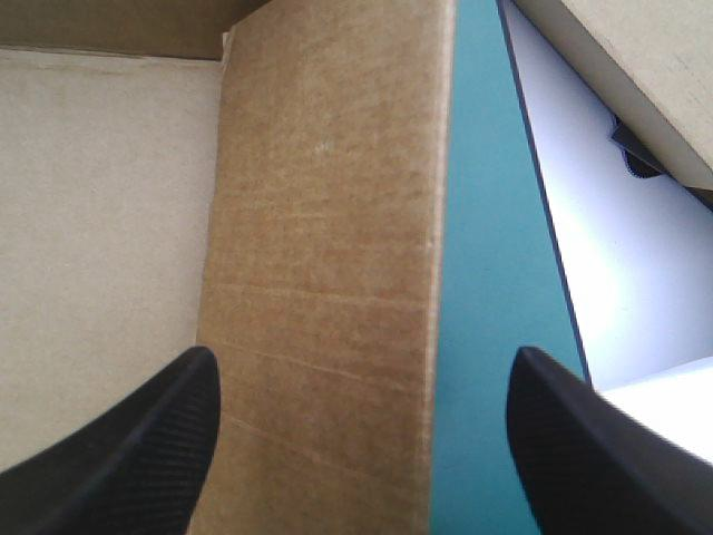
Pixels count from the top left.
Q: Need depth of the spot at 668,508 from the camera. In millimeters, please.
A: The depth is 64 millimeters.
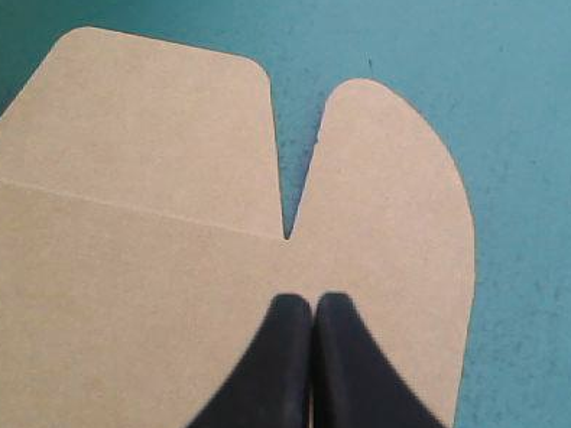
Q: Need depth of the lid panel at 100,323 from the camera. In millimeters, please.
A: The depth is 380 millimeters.
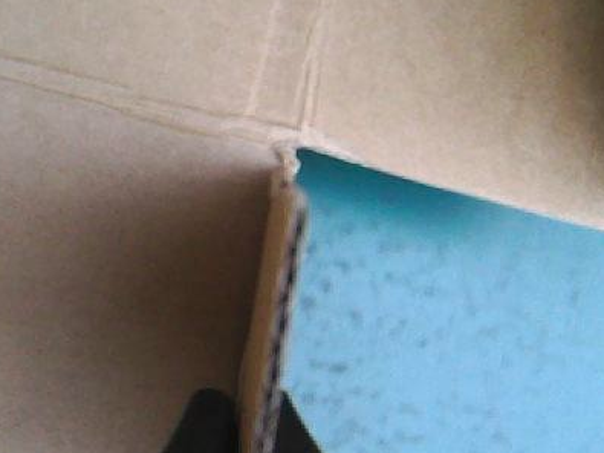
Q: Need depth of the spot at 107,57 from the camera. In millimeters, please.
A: The depth is 166 millimeters.
